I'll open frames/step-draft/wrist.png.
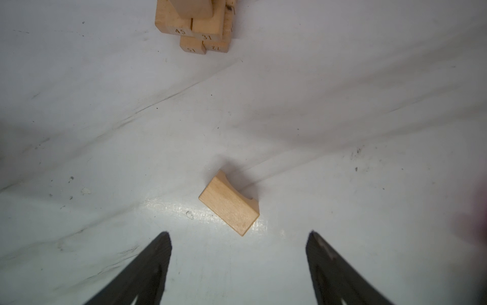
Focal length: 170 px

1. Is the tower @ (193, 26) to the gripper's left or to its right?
left
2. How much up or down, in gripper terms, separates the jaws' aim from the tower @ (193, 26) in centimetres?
11 cm up
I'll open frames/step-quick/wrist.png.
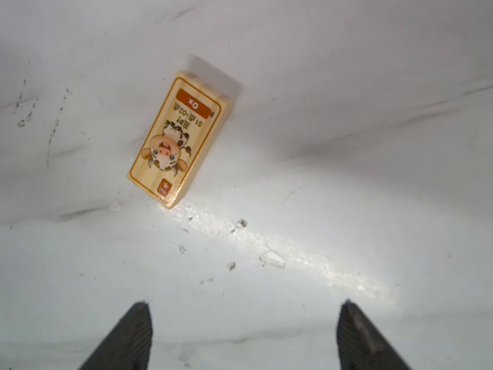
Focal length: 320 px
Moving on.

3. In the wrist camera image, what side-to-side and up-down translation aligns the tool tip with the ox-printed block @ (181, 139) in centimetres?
3 cm left, 2 cm up
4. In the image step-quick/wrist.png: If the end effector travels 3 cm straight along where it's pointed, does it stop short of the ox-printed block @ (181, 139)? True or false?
true
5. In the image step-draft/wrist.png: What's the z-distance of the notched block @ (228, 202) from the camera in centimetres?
approximately 17 cm
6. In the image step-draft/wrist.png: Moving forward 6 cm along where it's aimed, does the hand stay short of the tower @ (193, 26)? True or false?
true
